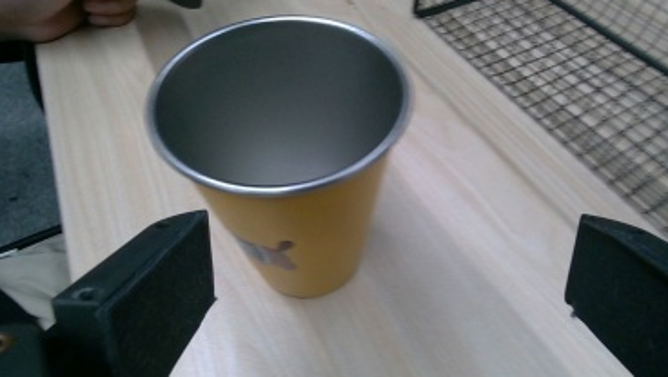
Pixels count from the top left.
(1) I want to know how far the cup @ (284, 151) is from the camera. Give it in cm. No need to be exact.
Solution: 19
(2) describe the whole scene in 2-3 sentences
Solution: A yellow cup with a grey metal interior sits upright on a pale wooden table, with a black gripper jaw on either side of it. A black wire mesh basket or rack is at the upper right, and part of a person's hand rests on the table at the upper left. Some dark grey floor shows past the table's left edge.
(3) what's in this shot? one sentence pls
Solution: A yellow metal cup with a bare silver rim stands on a light wood tabletop between two black gripper jaws.
